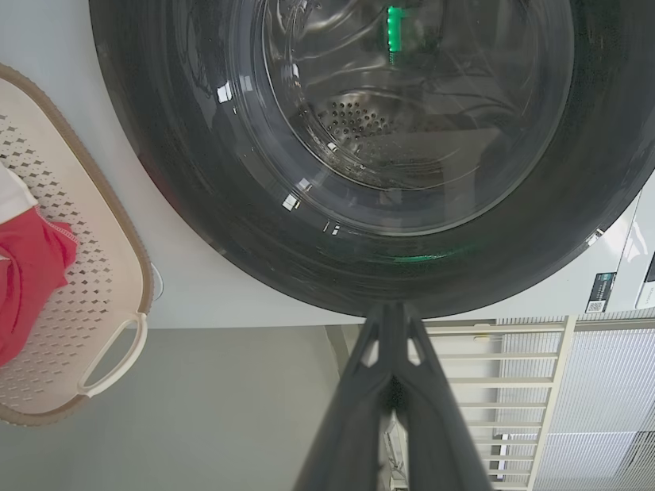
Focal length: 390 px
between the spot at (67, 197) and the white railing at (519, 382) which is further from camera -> The white railing at (519, 382), it's more distant.
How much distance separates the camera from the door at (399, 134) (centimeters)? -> Approximately 39.6 centimeters.
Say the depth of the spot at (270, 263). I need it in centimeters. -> Maybe 43.5 centimeters.
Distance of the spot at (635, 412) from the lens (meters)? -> Somewhere near 1.674 meters.
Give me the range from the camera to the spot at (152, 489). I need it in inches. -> Maybe 26.9 inches.
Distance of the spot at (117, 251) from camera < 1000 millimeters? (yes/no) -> yes
